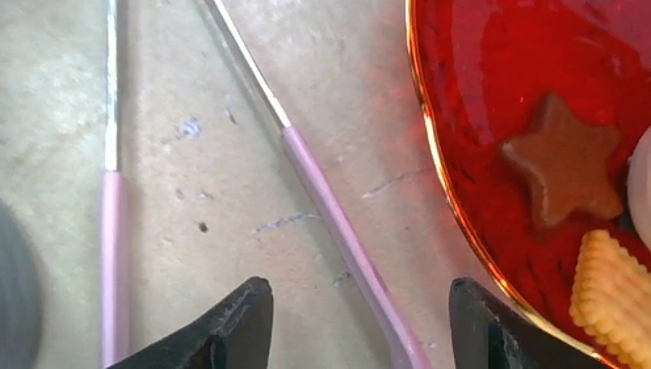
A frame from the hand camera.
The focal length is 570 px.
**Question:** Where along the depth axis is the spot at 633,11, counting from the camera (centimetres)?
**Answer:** 21.5 centimetres

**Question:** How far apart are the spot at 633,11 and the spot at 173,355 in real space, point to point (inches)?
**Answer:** 8.3 inches

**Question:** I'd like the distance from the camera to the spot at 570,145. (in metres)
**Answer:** 0.193 metres

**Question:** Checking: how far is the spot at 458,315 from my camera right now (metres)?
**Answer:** 0.133 metres

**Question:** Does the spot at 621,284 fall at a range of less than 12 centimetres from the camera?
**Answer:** no

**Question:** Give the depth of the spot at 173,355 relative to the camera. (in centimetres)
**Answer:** 9.2 centimetres

